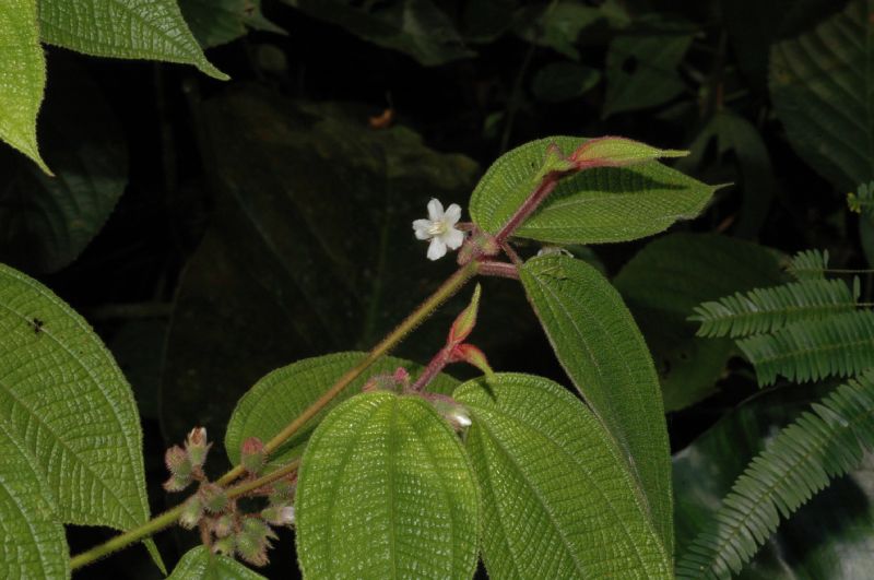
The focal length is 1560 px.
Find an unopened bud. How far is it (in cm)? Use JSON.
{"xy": [465, 320], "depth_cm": 33.1}
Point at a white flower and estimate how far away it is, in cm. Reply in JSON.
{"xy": [440, 228], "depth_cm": 36.7}
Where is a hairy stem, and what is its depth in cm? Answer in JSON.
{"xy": [293, 427], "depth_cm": 35.6}
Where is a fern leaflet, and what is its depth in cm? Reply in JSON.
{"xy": [772, 308], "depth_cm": 46.8}
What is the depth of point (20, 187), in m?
0.58
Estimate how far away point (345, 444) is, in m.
0.32
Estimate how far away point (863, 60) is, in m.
0.69
